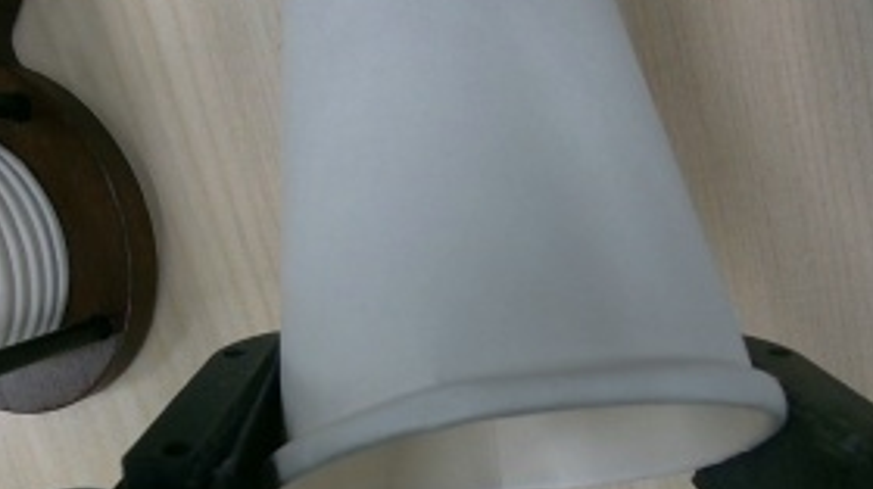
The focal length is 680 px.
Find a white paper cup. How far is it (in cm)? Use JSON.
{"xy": [512, 353], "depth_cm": 5.5}
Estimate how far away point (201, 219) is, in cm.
19.0
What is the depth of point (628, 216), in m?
0.06
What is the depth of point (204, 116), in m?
0.18
